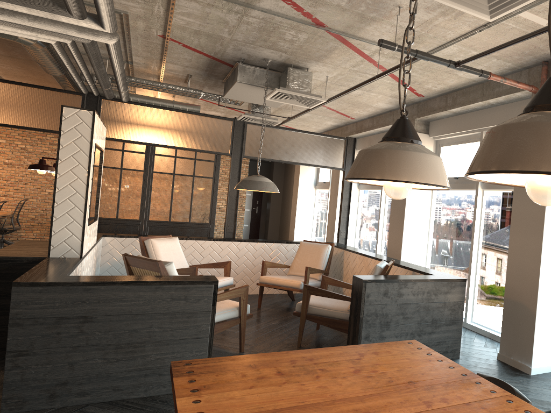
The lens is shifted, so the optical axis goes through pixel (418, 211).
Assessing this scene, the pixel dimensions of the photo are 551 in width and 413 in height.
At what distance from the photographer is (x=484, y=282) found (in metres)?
5.82

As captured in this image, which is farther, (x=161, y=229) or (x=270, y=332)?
(x=161, y=229)

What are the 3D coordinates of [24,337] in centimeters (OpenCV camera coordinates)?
(-246, 79, 281)

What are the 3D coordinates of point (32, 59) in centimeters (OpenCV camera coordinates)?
(-527, -207, 612)

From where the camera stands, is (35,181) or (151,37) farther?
(35,181)

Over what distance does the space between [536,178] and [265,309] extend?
5.71m

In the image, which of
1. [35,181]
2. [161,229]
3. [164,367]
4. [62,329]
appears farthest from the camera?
[35,181]

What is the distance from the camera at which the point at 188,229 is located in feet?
26.1

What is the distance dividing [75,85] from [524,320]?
691cm

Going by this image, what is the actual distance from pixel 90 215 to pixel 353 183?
17.4 feet

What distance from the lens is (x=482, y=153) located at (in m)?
0.89

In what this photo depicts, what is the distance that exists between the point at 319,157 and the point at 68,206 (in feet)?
14.8

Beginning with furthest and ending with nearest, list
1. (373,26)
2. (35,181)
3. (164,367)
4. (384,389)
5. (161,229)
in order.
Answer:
(35,181) > (161,229) > (373,26) > (164,367) > (384,389)

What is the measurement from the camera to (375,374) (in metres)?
1.84

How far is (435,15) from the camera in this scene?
3.69 metres

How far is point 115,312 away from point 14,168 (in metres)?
9.33

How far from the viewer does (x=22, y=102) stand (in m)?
5.93

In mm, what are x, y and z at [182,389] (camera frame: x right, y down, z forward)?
(-810, 618, 1549)

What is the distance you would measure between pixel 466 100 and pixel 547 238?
2245 mm

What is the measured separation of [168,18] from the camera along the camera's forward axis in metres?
4.24

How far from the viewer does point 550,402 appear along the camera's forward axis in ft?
12.1

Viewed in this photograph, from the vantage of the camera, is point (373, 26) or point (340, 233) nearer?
point (373, 26)

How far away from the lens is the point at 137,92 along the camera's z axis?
7.68m
